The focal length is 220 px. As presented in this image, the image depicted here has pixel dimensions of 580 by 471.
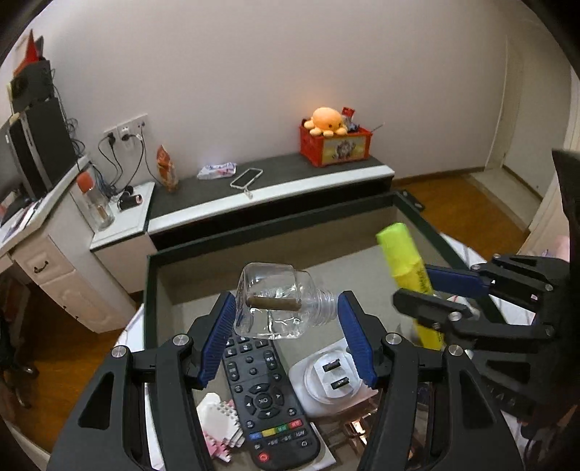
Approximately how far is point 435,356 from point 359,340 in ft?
0.109

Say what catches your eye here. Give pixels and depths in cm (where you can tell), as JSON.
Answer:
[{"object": "open box", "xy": [363, 261], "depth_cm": 24.0}, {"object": "remote", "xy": [268, 402], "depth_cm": 12.0}, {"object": "white plug adapter", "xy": [326, 380], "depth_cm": 11.0}, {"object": "clear bottle", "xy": [276, 301]}]

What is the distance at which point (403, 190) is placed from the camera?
5.176 feet

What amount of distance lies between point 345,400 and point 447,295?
6.08 inches

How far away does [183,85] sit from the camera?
0.741 metres

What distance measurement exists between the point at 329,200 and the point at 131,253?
900mm

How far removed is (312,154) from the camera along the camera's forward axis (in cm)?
105.9

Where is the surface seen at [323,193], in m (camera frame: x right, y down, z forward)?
(0.171, -0.194, 0.947)

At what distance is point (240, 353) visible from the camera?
153 mm

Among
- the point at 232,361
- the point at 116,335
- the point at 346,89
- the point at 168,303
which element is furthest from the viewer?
the point at 346,89

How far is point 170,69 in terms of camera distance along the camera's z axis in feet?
2.174

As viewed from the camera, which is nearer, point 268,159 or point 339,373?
point 339,373

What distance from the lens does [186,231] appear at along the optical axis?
83.7 cm

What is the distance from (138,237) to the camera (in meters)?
0.742

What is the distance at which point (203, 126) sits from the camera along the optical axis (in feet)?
2.986

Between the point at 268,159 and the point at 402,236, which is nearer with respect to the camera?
the point at 402,236

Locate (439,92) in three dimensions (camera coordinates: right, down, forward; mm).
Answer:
(1185, -1114, 1117)

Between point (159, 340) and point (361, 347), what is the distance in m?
0.155
